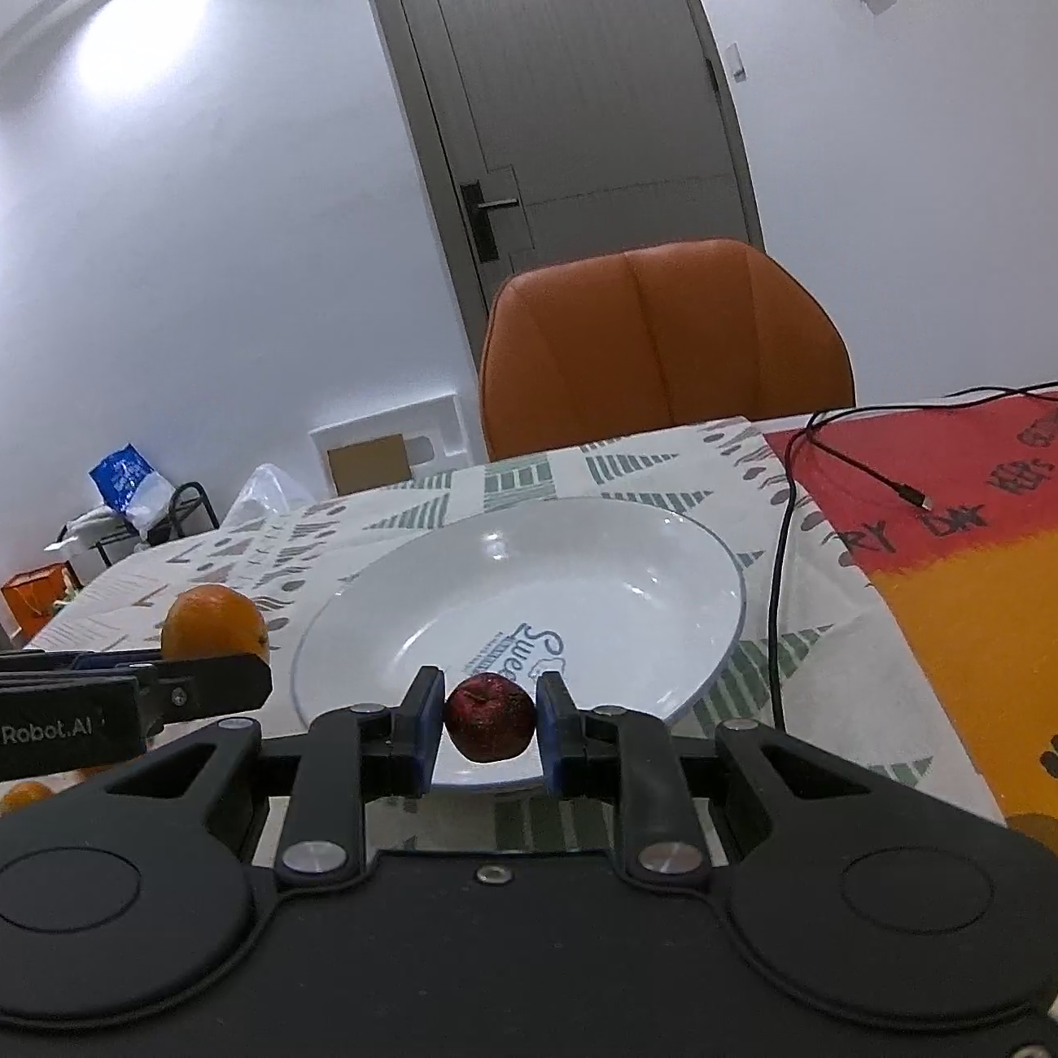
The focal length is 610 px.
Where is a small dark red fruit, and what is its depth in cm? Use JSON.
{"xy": [491, 717], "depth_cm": 11.7}
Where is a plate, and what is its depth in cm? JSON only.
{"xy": [560, 587], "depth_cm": 32.5}
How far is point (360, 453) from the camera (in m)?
1.776
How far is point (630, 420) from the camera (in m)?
0.743
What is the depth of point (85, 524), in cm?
178.1
